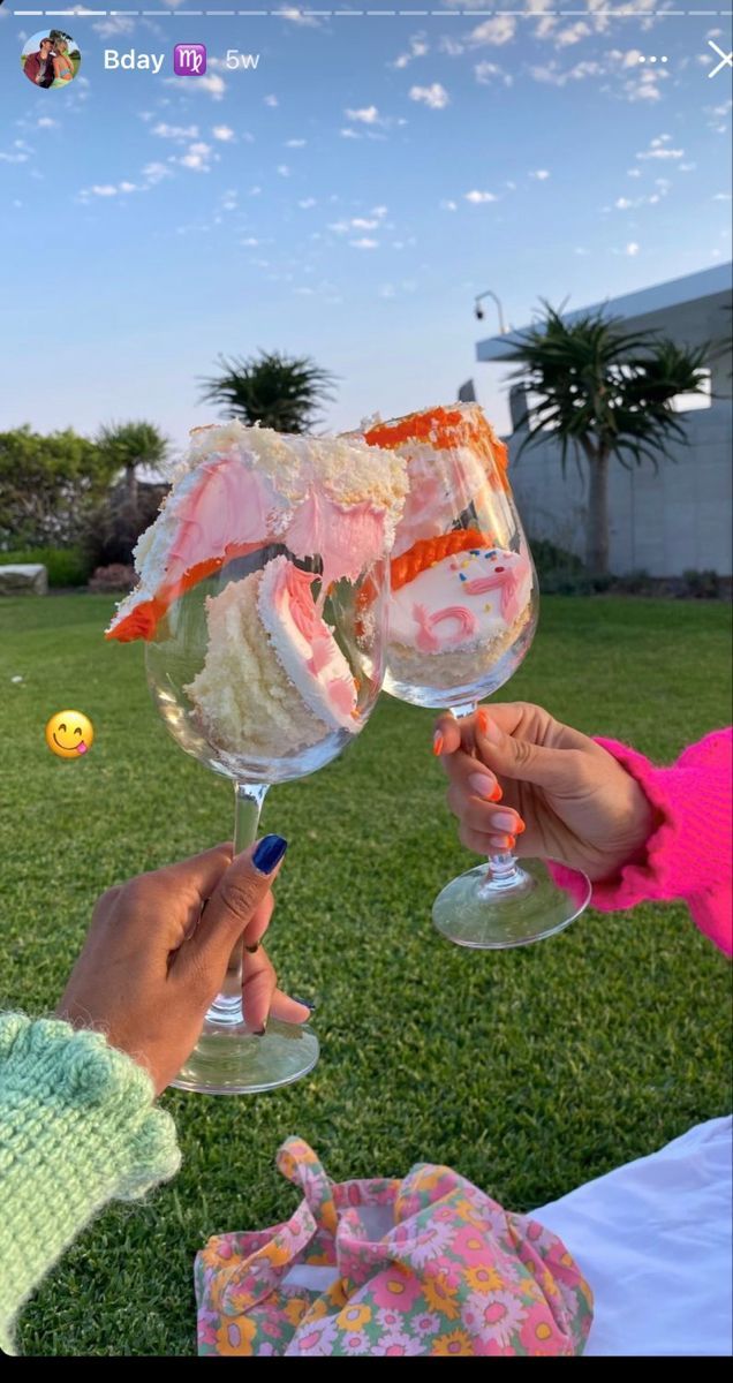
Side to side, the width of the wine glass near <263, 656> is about 10 centimetres.
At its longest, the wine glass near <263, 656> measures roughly 23 centimetres.
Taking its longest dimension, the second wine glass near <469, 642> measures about 23 centimetres.
